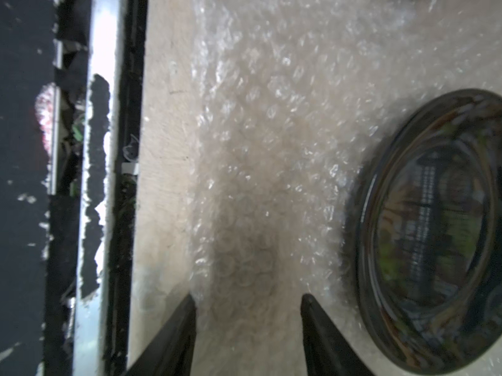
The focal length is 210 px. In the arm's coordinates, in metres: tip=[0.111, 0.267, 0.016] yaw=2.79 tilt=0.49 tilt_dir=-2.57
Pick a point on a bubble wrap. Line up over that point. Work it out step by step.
Bubble wrap: pixel (313, 75)
Spot straight below the gripper: (243, 296)
Offset right in the image ≈ 0.034 m
Offset up in the image ≈ 0.102 m
Image right, in the arm's axes = (cos(yaw), sin(yaw)) = (cos(2.79), sin(2.79)) = (-0.939, 0.344)
Image up, in the arm's axes = (-sin(yaw), cos(yaw)) = (-0.344, -0.939)
Move = offset right * image right + offset up * image up = 0.034 * (-0.939, 0.344) + 0.102 * (-0.344, -0.939) = (-0.067, -0.084) m
Goal = tip + move = (0.111, 0.267) + (-0.067, -0.084) = (0.044, 0.183) m
Length of the move = sqrt((-0.067)^2 + (-0.084)^2) = 0.107 m
Lined up before the move (within 0.02 m)? 0.107 >= 0.02, so no
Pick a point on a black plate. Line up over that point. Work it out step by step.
Black plate: pixel (449, 234)
Spot straight below the gripper: (243, 296)
Offset right in the image ≈ 0.138 m
Offset up in the image ≈ 0.021 m
Image right, in the arm's axes = (cos(yaw), sin(yaw)) = (cos(2.79), sin(2.79)) = (-0.939, 0.344)
Image up, in the arm's axes = (-sin(yaw), cos(yaw)) = (-0.344, -0.939)
Move = offset right * image right + offset up * image up = 0.138 * (-0.939, 0.344) + 0.021 * (-0.344, -0.939) = (-0.137, 0.028) m
Goal = tip + move = (0.111, 0.267) + (-0.137, 0.028) = (-0.026, 0.295) m
Length of the move = sqrt((-0.137)^2 + 0.028^2) = 0.140 m
Lined up before the move (within 0.02 m)? 0.140 >= 0.02, so no
